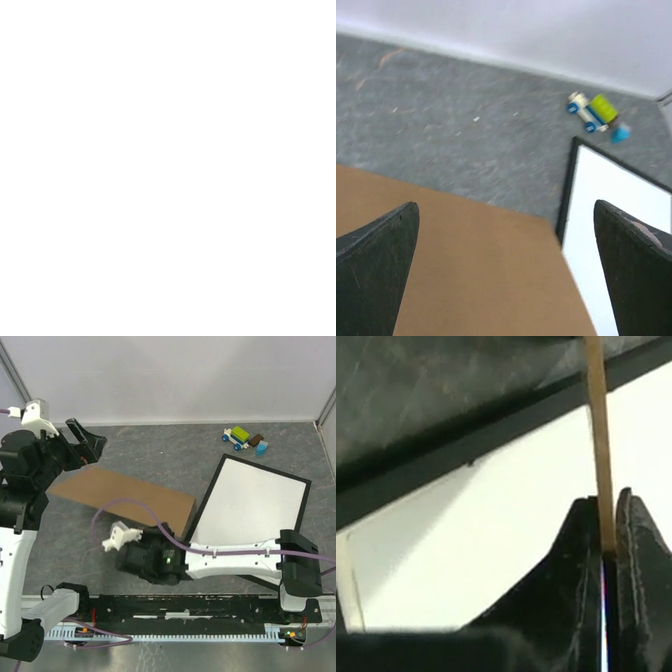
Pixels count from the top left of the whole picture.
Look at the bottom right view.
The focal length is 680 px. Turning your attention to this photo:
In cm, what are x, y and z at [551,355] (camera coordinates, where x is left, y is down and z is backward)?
(-2.7, -8.6, -38.4)

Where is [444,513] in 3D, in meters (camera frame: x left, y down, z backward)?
(0.026, 0.004, -0.332)

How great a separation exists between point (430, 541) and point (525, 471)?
0.248 ft

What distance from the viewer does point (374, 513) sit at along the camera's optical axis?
0.30m

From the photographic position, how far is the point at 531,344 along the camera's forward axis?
0.37 meters

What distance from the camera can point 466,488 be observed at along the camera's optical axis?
1.118ft

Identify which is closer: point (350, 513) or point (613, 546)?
point (613, 546)

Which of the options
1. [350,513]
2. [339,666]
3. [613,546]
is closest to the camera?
[339,666]

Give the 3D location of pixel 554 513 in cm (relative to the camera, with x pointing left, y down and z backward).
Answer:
(-3.1, 0.5, -40.7)

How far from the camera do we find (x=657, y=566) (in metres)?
0.10

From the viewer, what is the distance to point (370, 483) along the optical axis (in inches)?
11.71

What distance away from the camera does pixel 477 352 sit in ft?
1.11

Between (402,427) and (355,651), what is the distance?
28.3 centimetres

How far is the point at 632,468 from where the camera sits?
1.562 feet

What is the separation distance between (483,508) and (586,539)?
242 mm

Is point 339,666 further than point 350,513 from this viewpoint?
No

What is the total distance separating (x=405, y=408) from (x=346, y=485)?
0.147 ft

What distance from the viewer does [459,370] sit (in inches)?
13.14

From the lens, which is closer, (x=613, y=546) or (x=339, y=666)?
(x=339, y=666)

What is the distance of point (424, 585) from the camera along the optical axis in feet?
1.09

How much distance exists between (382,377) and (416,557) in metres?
0.08

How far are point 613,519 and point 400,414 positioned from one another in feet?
0.68

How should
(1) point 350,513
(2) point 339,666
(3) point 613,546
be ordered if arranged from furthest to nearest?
1. (1) point 350,513
2. (3) point 613,546
3. (2) point 339,666
